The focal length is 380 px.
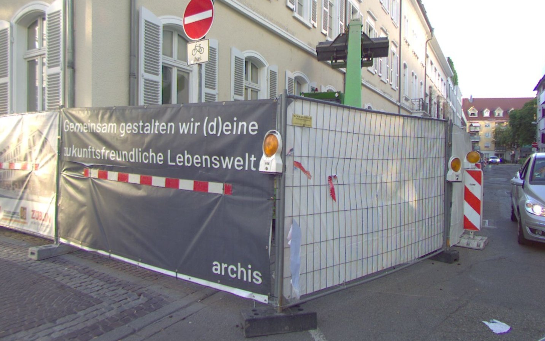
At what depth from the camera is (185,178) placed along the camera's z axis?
3981 mm

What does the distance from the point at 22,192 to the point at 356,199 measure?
5034 mm

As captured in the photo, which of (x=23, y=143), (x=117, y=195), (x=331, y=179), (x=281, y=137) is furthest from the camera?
(x=23, y=143)

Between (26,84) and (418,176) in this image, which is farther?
(26,84)

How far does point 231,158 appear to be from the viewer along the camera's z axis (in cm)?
359

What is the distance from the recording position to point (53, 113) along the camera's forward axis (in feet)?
16.9

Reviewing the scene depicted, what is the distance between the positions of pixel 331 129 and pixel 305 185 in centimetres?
64

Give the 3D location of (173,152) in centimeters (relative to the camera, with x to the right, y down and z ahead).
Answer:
(-105, -19, 393)

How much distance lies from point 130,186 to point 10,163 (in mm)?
2996

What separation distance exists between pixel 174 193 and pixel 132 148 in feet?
2.56

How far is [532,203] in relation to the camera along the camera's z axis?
6.73 metres

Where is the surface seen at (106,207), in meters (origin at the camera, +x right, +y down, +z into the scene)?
(-2.06, 0.44, 4.58)

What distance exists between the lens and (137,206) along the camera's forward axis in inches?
168

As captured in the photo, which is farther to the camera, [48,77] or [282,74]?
[282,74]

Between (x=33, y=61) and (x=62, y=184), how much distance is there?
11.7 ft

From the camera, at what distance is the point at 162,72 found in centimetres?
719

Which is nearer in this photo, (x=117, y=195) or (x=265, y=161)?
(x=265, y=161)

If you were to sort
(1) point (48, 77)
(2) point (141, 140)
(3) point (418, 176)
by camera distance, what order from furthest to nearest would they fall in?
(1) point (48, 77) > (3) point (418, 176) > (2) point (141, 140)

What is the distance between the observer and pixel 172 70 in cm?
747

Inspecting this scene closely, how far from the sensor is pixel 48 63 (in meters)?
6.15

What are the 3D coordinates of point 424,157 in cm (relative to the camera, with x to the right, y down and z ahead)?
(200, -17, 516)

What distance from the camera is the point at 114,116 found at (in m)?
4.45

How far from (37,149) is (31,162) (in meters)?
0.28
